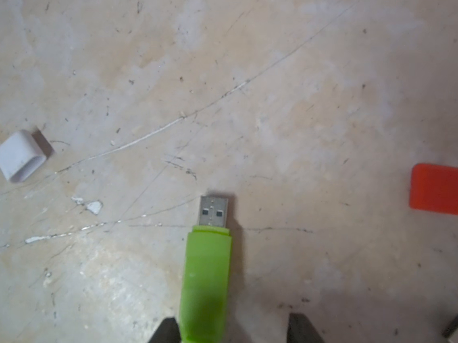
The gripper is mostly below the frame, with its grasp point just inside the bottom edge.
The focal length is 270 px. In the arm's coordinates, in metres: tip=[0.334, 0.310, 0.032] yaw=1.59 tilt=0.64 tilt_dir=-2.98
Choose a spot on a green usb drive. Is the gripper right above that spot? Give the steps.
Green usb drive: at (206, 282)
Where the gripper would land: (237, 321)
Error right in the picture: about -0.012 m
Error up in the picture: about 0.016 m
Picture right, in the arm's axes = (cos(yaw), sin(yaw)) = (cos(1.59), sin(1.59)) = (-0.019, 1.000)
Picture up, in the arm's axes = (-sin(yaw), cos(yaw)) = (-1.000, -0.019)
Move = error right * picture right + error up * picture up = -0.012 * (-0.019, 1.000) + 0.016 * (-1.000, -0.019) = (-0.016, -0.012) m
Goal = tip + move = (0.334, 0.310) + (-0.016, -0.012) = (0.318, 0.298) m
Distance to move = sqrt((-0.016)^2 + (-0.012)^2) = 0.02000 m
Lined up (within 0.02 m)? 0.02000 >= 0.02, so no
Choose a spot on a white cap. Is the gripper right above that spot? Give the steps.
White cap: at (20, 156)
Where the gripper would land: (237, 321)
Error right in the picture: about -0.101 m
Error up in the picture: about 0.067 m
Picture right, in the arm's axes = (cos(yaw), sin(yaw)) = (cos(1.59), sin(1.59)) = (-0.019, 1.000)
Picture up, in the arm's axes = (-sin(yaw), cos(yaw)) = (-1.000, -0.019)
Move = error right * picture right + error up * picture up = -0.101 * (-0.019, 1.000) + 0.067 * (-1.000, -0.019) = (-0.065, -0.102) m
Goal = tip + move = (0.334, 0.310) + (-0.065, -0.102) = (0.269, 0.208) m
Distance to move = sqrt((-0.065)^2 + (-0.102)^2) = 0.121 m
Lined up (within 0.02 m)? 0.121 >= 0.02, so no
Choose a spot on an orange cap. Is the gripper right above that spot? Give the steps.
Orange cap: at (438, 189)
Where the gripper would land: (237, 321)
Error right in the picture: about 0.080 m
Error up in the picture: about 0.051 m
Picture right, in the arm's axes = (cos(yaw), sin(yaw)) = (cos(1.59), sin(1.59)) = (-0.019, 1.000)
Picture up, in the arm's axes = (-sin(yaw), cos(yaw)) = (-1.000, -0.019)
Move = error right * picture right + error up * picture up = 0.080 * (-0.019, 1.000) + 0.051 * (-1.000, -0.019) = (-0.053, 0.079) m
Goal = tip + move = (0.334, 0.310) + (-0.053, 0.079) = (0.281, 0.389) m
Distance to move = sqrt((-0.053)^2 + 0.079^2) = 0.095 m
Lined up (within 0.02 m)? 0.095 >= 0.02, so no
